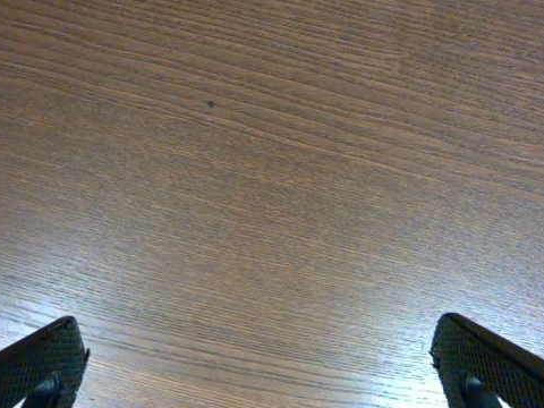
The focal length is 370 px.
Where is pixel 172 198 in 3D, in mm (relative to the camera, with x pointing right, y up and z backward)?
(-62, 3, -228)

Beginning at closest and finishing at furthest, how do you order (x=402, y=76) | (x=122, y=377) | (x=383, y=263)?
(x=402, y=76), (x=383, y=263), (x=122, y=377)

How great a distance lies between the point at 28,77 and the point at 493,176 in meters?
0.282

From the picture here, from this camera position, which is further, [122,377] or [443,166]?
[122,377]

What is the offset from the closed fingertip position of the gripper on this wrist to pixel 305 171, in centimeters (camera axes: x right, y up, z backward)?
(2.3, 5.3, -12.5)

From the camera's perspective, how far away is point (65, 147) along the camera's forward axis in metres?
0.226

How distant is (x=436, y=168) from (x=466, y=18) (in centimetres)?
8.1

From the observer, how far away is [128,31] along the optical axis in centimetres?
21.0

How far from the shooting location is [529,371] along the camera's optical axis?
0.065 metres

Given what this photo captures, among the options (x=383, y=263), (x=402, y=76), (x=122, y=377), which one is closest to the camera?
(x=402, y=76)

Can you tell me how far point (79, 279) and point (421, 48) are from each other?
255mm

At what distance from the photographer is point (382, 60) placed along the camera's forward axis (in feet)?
0.673

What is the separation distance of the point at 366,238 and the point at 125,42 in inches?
7.25

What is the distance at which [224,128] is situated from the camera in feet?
0.714

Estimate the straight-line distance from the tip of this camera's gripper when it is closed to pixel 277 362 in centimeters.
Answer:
16.8

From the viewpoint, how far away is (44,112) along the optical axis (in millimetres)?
222

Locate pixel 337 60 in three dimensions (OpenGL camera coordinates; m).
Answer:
(0.036, 0.080, -0.206)

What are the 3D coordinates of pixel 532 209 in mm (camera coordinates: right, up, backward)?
(151, -3, -216)

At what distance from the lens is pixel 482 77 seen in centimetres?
20.4

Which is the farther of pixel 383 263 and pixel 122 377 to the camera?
pixel 122 377

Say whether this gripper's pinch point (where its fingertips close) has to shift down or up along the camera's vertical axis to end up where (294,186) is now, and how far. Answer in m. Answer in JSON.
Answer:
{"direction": "up", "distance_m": 0.045}

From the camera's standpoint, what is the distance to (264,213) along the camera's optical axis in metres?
0.227

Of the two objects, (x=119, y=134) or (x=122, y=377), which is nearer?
(x=119, y=134)

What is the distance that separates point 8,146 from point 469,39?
11.07 inches

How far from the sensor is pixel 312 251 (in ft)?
0.753

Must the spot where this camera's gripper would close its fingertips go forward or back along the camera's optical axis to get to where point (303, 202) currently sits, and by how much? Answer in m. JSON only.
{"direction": "forward", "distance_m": 0.128}

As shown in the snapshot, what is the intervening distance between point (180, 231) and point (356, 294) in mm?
118
